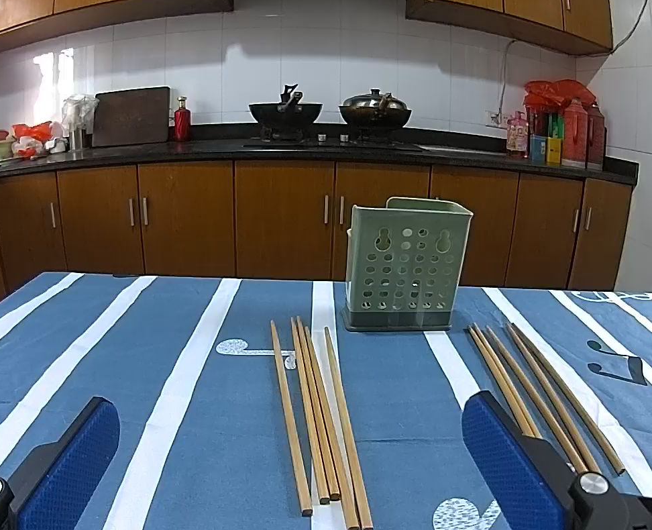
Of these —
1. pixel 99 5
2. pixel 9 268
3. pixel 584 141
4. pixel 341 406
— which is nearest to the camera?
pixel 341 406

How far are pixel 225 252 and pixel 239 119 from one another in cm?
78.9

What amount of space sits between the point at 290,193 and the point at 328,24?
1.027 meters

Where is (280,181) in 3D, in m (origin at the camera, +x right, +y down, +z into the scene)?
(-0.171, -0.317, 1.542)

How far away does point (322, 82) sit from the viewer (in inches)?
77.49

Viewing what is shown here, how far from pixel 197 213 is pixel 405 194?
0.818 m

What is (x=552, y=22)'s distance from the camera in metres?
1.598

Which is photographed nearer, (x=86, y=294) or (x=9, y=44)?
(x=86, y=294)

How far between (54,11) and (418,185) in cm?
185.2

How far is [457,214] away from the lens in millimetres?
436

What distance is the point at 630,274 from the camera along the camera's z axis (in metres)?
1.736

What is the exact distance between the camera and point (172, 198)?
1.513 m

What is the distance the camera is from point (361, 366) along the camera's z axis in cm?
40.5

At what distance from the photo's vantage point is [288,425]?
1.015ft

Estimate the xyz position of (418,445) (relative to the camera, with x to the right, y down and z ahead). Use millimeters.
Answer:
(75, 139, 296)

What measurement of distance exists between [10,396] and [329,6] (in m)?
2.158

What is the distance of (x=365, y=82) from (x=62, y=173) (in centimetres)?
151.0

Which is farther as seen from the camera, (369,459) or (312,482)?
(369,459)

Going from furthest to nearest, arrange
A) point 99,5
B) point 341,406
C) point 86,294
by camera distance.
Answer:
point 99,5, point 86,294, point 341,406

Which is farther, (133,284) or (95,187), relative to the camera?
(95,187)

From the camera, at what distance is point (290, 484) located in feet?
0.832

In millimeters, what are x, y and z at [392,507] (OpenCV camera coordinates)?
(46, 158, 237)

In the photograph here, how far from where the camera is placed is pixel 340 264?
1.676 metres
